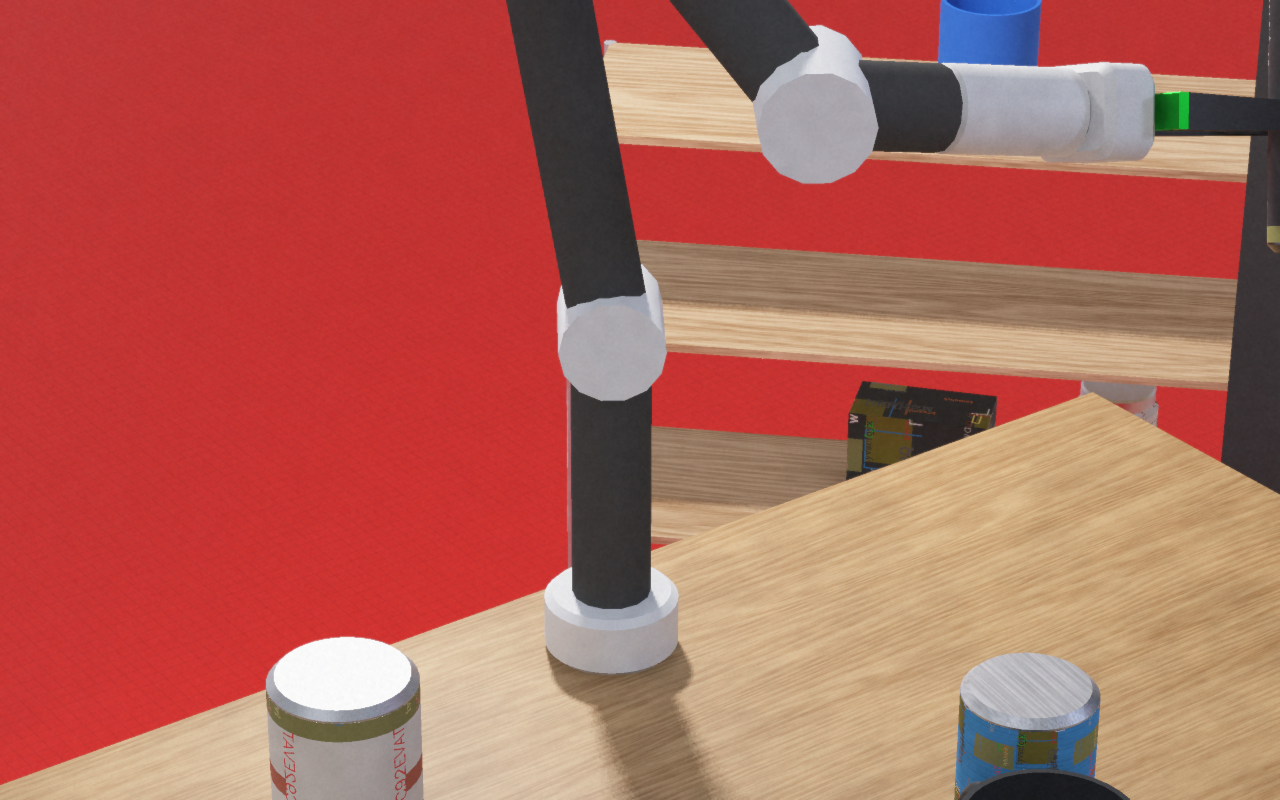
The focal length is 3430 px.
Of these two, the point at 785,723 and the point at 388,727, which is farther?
the point at 785,723

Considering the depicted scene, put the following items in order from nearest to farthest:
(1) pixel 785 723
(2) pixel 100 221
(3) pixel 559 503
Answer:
(1) pixel 785 723 < (3) pixel 559 503 < (2) pixel 100 221

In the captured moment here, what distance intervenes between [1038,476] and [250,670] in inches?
66.31

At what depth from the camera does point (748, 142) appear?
9.411 ft

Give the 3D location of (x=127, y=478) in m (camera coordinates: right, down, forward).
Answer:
(-0.592, 0.091, 3.962)

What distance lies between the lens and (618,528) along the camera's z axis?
1825 mm

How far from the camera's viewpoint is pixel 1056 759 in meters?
1.600

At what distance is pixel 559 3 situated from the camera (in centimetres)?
168.8

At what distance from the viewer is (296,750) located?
1632 mm

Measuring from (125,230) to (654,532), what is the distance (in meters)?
1.700

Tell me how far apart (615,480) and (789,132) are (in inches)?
11.72

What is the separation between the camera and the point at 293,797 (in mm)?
1647

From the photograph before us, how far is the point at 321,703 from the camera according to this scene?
5.328ft

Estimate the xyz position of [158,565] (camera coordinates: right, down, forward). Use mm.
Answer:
(-531, 183, 3785)

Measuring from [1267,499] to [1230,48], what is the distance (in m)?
3.234

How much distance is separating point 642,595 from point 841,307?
1.203 metres

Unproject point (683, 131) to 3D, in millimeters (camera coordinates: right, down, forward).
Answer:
(37, -226, 2889)

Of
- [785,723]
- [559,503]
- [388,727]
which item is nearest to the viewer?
[388,727]

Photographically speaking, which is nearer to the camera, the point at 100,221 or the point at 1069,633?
the point at 1069,633

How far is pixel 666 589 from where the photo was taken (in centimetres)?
186.6

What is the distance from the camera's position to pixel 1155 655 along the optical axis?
6.148ft

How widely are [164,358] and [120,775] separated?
2.502 metres

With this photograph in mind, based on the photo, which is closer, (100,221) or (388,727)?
(388,727)
